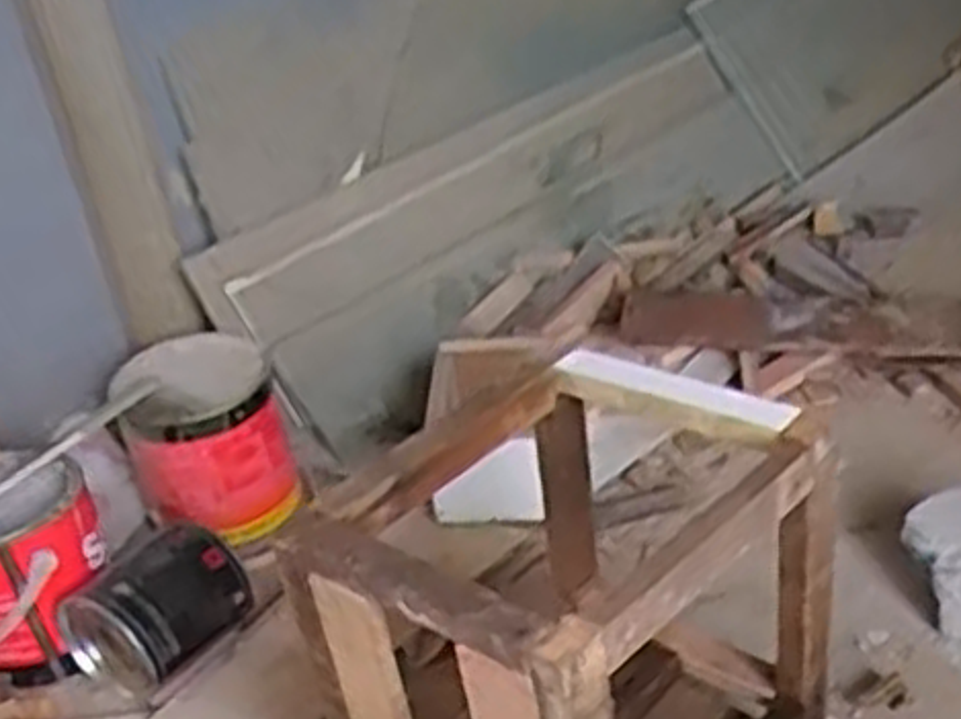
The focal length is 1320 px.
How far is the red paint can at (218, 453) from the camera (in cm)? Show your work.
Opposite edges: (172, 337), (246, 544)
Real size ≈ 22.2 cm
Size in pixels = √((246 − 172)² + (544 − 337)²) = 220 px
Distance from the camera = focal length × real size / size in pixels = 1320 × 22.2 / 220 = 133.2 cm
